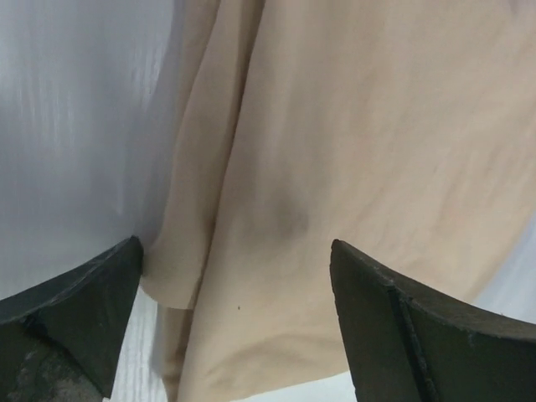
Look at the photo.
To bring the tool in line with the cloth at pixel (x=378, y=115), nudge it right.
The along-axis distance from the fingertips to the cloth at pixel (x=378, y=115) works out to 7.2 cm.
